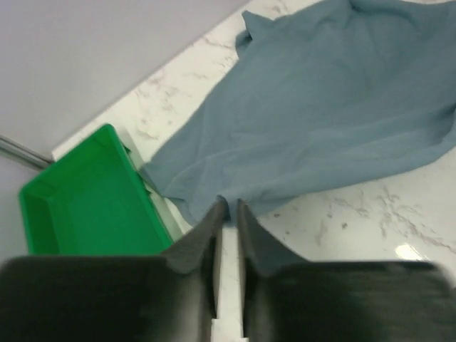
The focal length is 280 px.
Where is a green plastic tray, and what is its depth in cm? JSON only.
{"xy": [87, 206], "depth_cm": 58.7}
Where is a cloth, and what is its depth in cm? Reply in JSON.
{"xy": [336, 97], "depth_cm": 51.4}
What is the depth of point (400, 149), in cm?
41.9
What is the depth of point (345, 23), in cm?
57.9
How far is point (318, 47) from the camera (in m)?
0.574
